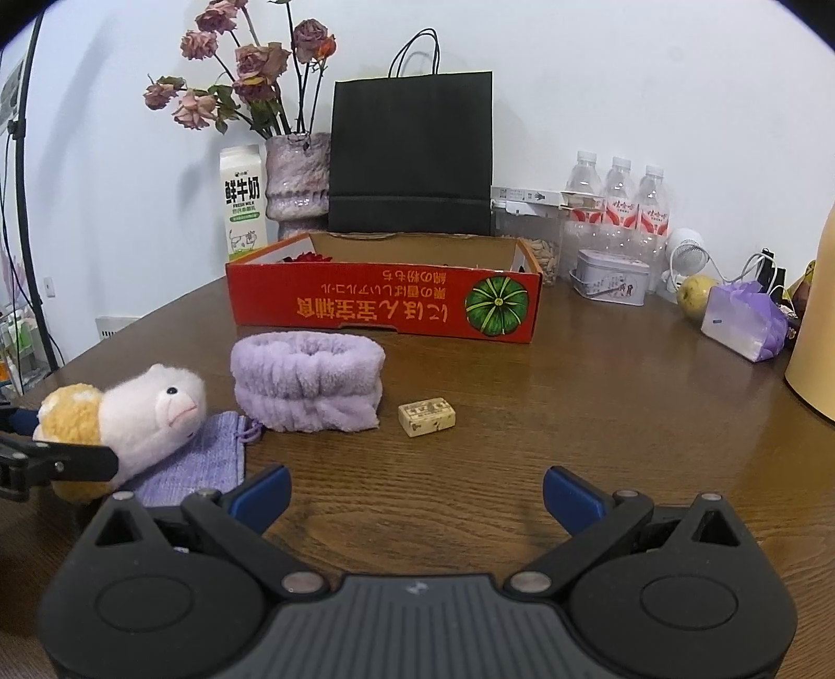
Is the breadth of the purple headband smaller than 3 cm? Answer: no
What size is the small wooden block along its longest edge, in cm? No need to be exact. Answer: around 3 cm
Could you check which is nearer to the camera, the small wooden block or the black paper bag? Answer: the small wooden block
